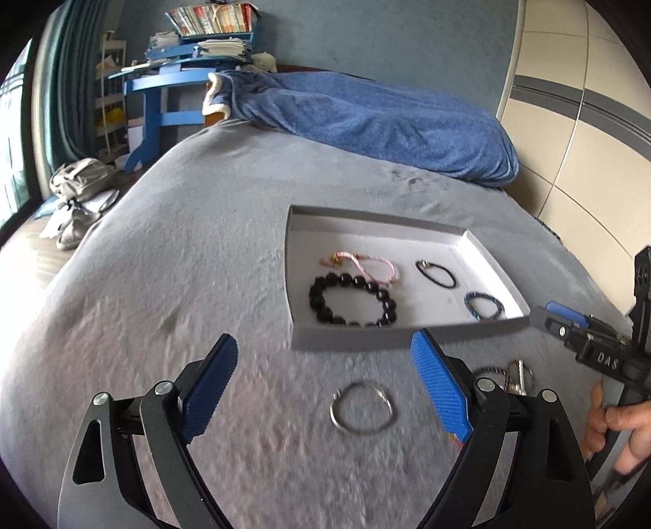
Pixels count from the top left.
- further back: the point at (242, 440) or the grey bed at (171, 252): the grey bed at (171, 252)
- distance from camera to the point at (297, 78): 96 cm
